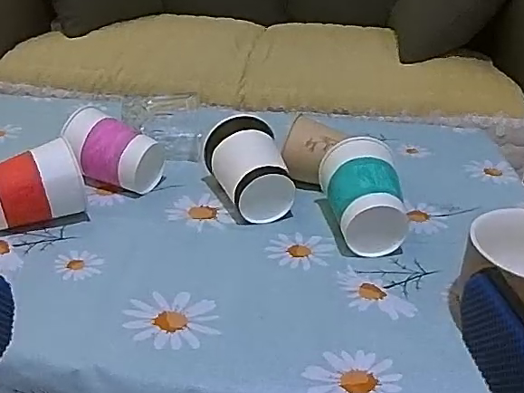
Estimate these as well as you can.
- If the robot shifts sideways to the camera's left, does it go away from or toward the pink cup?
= toward
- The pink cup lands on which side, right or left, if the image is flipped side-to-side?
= right
